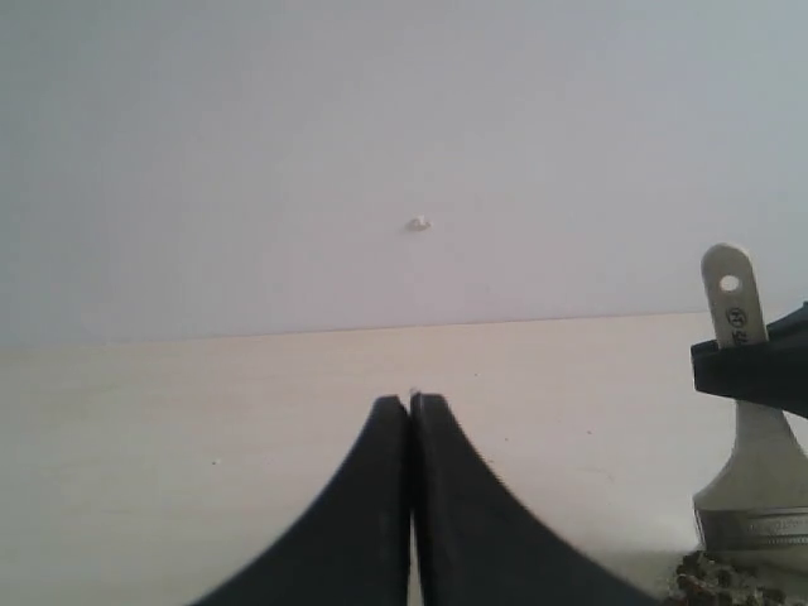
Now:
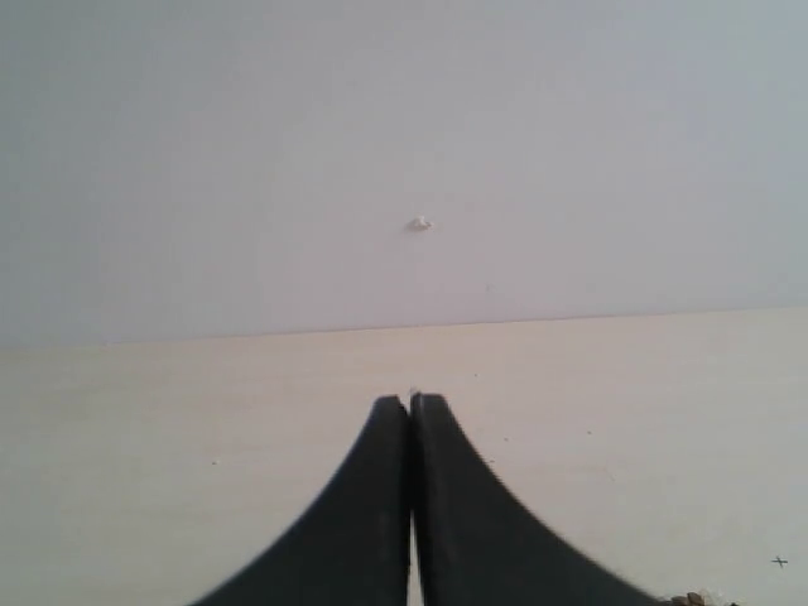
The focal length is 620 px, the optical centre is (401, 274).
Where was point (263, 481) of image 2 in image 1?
[262, 481]
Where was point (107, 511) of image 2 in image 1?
[107, 512]
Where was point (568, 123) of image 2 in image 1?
[566, 123]
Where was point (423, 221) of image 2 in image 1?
[422, 221]
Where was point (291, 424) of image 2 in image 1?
[290, 424]
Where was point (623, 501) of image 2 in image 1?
[621, 500]
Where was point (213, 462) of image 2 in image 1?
[213, 462]
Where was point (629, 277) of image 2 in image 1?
[627, 276]
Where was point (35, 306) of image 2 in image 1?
[35, 307]
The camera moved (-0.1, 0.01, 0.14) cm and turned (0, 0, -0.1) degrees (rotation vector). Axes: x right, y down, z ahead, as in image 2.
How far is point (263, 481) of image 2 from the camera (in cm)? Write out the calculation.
Match in image 1: (262, 481)
Lens distortion: small
Corrected for the turn = (262, 481) rotated by (0, 0, 0.1) degrees = (262, 481)
Disparity in x = 262 - 263 = -1 px, too small to triangulate
Depth ≈ 46.4 cm
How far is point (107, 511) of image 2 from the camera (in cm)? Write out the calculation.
Match in image 1: (107, 512)
Lens distortion: small
Corrected for the turn = (107, 512) rotated by (0, 0, 0.1) degrees = (107, 511)
Disparity in x = 107 - 107 = 0 px, too small to triangulate
Depth ≈ 43.1 cm
